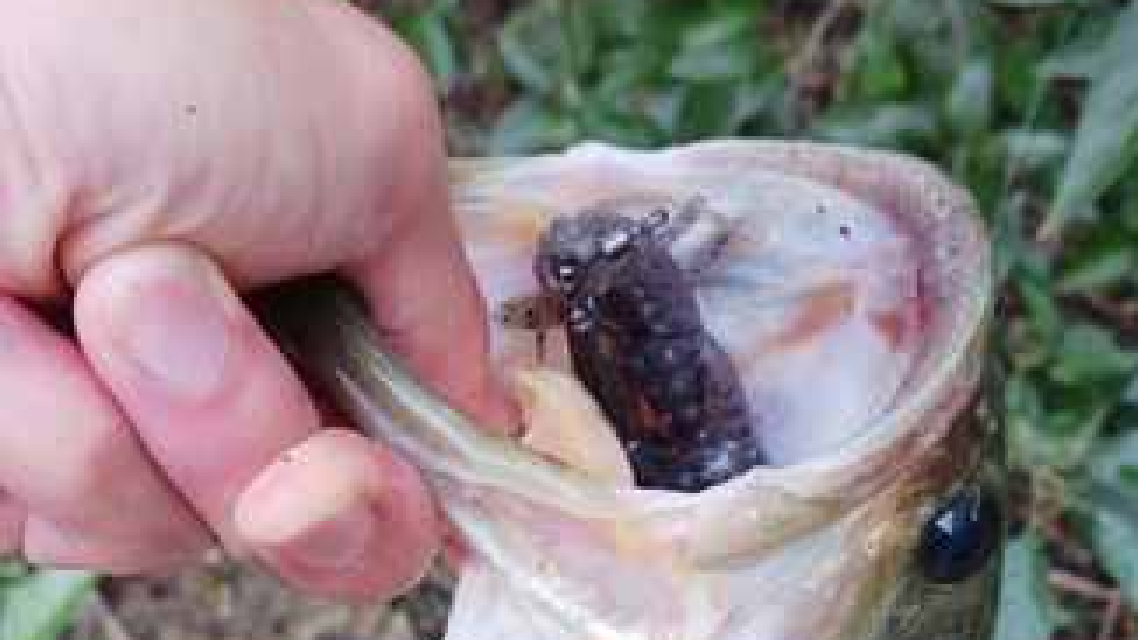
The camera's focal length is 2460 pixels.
Can you tell how far the dark soft plastic lure near [649, 344] is from the camera? A rough figure will do. Tell me briefly.
Around 0.50 m.

Say the depth of pixel [943, 131]. A rough figure will do. Tell me briefly.
That's 0.80 m.

How far off is pixel [684, 456] from whoever took this picture? A rough figure will do. Tell me briefly.
The camera is 0.51 m from pixel [684, 456].

What distance is pixel [894, 309] from the camera at? A rough figure will do. Tell me briefly.
0.49 m or so.

